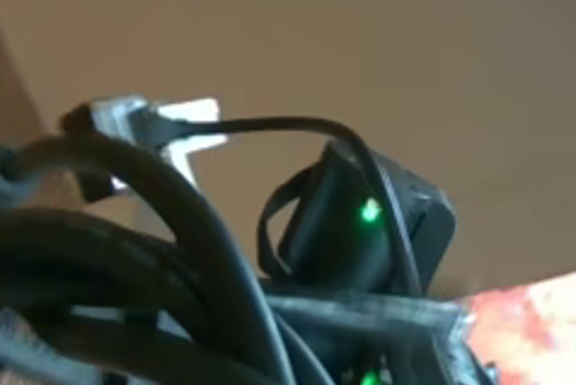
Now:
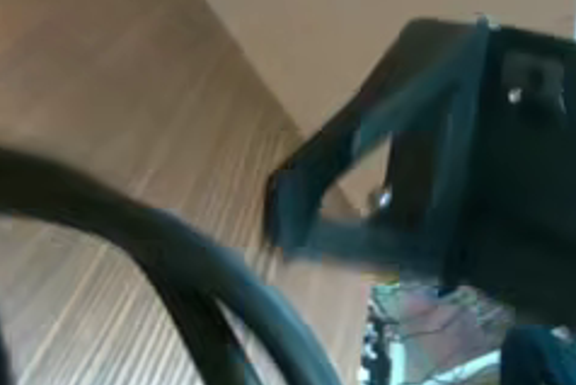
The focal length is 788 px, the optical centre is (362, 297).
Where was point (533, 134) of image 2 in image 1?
hidden
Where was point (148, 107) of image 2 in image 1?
out of view
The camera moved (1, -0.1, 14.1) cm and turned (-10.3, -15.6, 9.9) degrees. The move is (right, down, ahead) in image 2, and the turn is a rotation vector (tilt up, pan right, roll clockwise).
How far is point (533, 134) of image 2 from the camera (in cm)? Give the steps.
Match in image 1: hidden, so can't triangulate
Estimated depth ≈ 19.8 cm
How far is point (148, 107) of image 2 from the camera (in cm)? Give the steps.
Match in image 1: out of view, so can't triangulate
Estimated depth ≈ 59.1 cm
